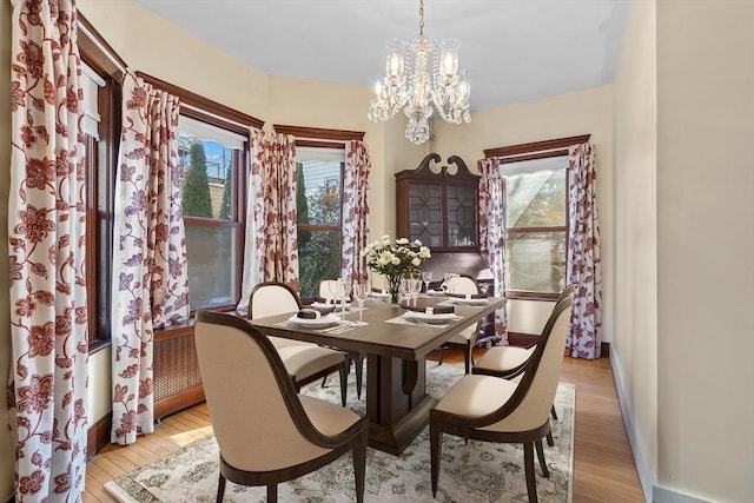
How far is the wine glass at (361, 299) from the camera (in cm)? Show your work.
Endpoints: (360, 281), (361, 325)
True size ~ 29.3 cm
Apparent size = sqrt((361 - 360)**2 + (325 - 281)**2) = 44 px
Focal length ~ 380 px
Depth = focal length * true size / apparent size = 380 * 29.3 / 44 = 253.0 cm
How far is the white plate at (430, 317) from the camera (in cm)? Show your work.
Endpoints: (402, 316), (457, 319)
True size ~ 30.3 cm
Apparent size = sqrt((457 - 402)**2 + (319 - 316)**2) = 55 px
Depth = focal length * true size / apparent size = 380 * 30.3 / 55 = 209.3 cm
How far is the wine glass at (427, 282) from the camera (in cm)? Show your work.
Endpoints: (425, 271), (425, 292)
True size ~ 15.3 cm
Apparent size = 292 - 271 = 21 px
Depth = focal length * true size / apparent size = 380 * 15.3 / 21 = 276.9 cm
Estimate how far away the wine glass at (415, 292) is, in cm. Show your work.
Endpoints: (415, 278), (412, 305)
True size ~ 17.8 cm
Apparent size = sqrt((415 - 412)**2 + (305 - 278)**2) = 27 px
Depth = focal length * true size / apparent size = 380 * 17.8 / 27 = 250.5 cm
